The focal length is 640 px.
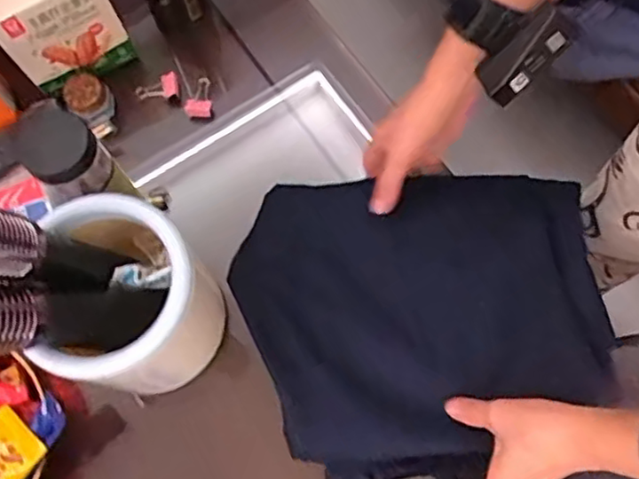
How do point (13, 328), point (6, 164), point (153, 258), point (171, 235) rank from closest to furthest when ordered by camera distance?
point (13, 328)
point (171, 235)
point (153, 258)
point (6, 164)

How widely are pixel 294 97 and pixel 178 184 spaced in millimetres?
640

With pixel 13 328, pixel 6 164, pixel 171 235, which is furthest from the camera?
pixel 6 164

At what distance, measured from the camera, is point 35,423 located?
516 mm

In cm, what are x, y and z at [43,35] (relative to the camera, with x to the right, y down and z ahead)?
(-24.4, -18.1, 56.8)

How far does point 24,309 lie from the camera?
39.7 centimetres

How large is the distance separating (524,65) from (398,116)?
11.4 cm

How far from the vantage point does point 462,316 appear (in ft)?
1.714

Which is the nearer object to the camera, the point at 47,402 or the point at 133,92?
the point at 47,402

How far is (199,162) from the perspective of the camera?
276.8 centimetres

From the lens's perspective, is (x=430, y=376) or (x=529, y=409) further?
(x=430, y=376)

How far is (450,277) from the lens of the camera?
533 millimetres

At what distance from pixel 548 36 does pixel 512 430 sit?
0.266 m

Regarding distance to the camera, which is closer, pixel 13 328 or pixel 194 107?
pixel 13 328

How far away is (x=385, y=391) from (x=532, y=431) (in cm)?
12.5

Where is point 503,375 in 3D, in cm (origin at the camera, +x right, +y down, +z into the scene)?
(14.6, 10.8, 50.2)

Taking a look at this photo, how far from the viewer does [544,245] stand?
0.522m

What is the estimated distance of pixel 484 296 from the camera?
1.720 ft

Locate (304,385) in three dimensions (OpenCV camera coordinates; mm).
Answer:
(-11, 116, 508)

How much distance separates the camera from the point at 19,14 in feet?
1.763

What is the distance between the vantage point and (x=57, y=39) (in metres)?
0.578

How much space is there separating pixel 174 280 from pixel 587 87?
2.183ft

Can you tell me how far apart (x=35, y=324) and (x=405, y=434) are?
0.280m
